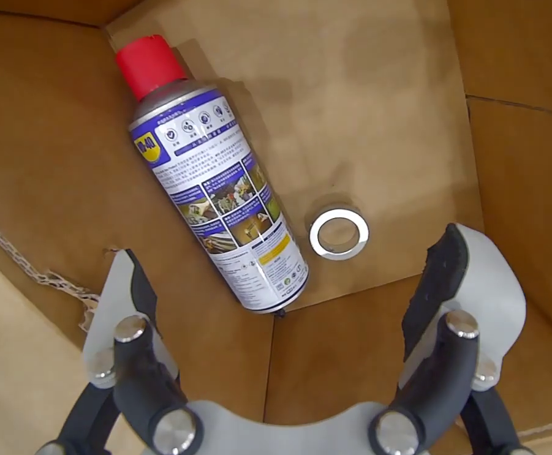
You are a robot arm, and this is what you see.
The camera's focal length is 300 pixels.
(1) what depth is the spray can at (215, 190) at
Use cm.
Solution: It's 17.8 cm away.
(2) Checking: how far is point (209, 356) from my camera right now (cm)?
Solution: Approximately 18.7 cm.
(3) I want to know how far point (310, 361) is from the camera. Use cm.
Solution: The camera is 24.6 cm from point (310, 361).
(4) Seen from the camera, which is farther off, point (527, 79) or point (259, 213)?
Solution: I'd go with point (259, 213).
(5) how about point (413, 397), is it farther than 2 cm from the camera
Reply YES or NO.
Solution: YES.
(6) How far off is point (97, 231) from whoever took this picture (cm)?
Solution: It's about 14.4 cm away.
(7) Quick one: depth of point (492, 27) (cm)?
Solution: Maybe 13.8 cm.
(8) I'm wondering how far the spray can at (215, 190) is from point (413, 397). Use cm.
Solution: ~14.9 cm
